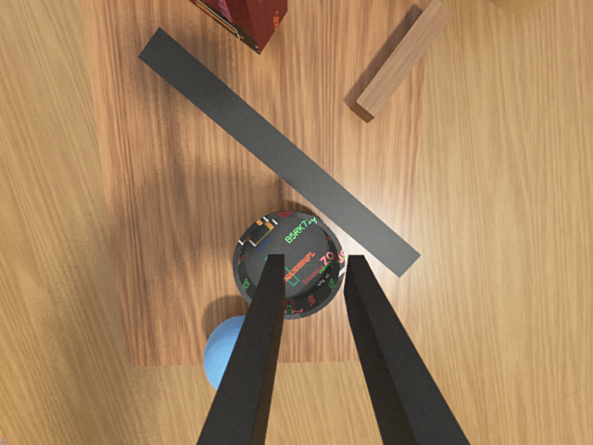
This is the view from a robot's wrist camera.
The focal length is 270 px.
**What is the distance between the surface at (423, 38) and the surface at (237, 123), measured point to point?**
0.140 metres

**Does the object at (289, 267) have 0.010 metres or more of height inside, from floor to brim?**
Yes

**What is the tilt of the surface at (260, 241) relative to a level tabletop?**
0 degrees

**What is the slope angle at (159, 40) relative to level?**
0 degrees

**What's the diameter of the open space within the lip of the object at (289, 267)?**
0.077 metres

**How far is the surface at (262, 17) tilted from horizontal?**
90 degrees

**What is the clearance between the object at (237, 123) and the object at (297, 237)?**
0.005 metres

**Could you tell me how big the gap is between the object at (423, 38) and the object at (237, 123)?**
0.050 metres

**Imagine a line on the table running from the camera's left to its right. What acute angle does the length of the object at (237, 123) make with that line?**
40 degrees

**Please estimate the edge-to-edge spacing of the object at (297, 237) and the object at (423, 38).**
0.082 metres

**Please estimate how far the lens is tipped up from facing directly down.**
9 degrees

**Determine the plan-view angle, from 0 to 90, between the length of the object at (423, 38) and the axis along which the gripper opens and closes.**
53 degrees

